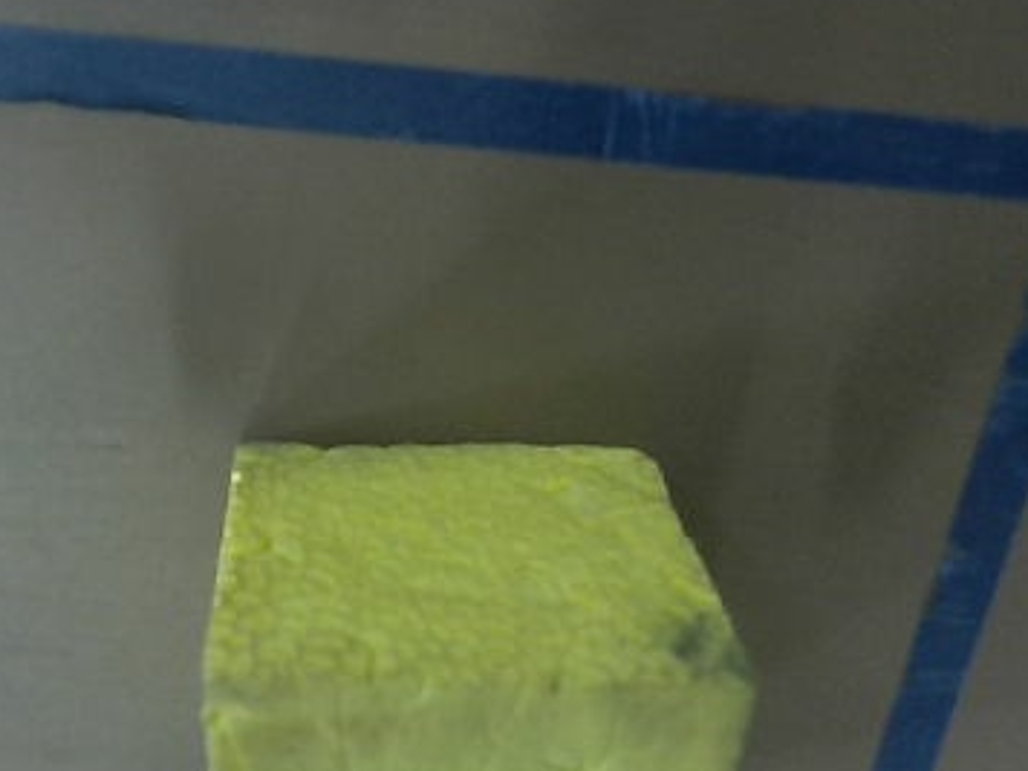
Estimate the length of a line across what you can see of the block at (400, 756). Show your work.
Real size: about 5.6 cm
Endpoints: (208, 755), (737, 759)
Size in the image = sqrt((737 - 208)^2 + (759 - 755)^2) = 529 px
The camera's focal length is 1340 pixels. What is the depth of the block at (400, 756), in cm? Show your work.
Distance = focal length * real size / size in the image = 1340 * 5.6 / 529 = 14.2 cm
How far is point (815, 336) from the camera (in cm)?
18.6
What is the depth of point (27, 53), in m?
0.171
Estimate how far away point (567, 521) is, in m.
0.172
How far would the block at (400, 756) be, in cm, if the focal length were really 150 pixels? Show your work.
Distance = focal length * real size / size in the image = 150 * 5.6 / 529 = 1.6 cm
